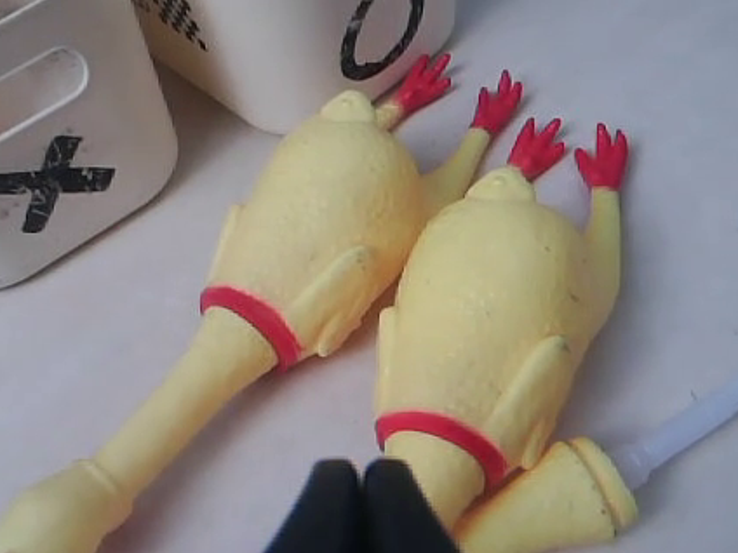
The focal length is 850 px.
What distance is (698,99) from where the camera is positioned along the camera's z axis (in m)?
0.48

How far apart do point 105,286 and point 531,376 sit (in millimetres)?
243

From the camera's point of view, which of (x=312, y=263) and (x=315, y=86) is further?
(x=315, y=86)

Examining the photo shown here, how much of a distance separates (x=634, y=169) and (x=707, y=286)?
0.08 metres

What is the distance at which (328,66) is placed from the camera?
0.46 metres

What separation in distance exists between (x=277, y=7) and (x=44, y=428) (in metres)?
0.23

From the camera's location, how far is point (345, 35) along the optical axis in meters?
0.45

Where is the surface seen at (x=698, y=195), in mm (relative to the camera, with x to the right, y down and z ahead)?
(168, -41, 443)

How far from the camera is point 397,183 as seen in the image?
0.39 metres

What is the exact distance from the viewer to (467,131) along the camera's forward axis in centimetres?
48.0

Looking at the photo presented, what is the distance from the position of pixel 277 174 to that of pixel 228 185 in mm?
104

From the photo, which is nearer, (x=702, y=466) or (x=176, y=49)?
(x=702, y=466)

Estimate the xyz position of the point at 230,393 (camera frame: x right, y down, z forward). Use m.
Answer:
(-0.060, 0.051, 0.367)

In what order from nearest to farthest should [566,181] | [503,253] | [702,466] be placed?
[503,253]
[702,466]
[566,181]

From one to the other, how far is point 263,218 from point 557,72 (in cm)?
22.7

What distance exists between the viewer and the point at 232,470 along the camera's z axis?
379 mm

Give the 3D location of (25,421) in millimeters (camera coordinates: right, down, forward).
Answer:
(-164, 70, 408)

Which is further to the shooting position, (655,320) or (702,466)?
(655,320)

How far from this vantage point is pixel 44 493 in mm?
322

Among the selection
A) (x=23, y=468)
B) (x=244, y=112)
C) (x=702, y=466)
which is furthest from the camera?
(x=244, y=112)

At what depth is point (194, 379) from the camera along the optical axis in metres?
0.36

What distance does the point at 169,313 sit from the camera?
1.437 feet

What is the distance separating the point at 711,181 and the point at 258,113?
247 millimetres
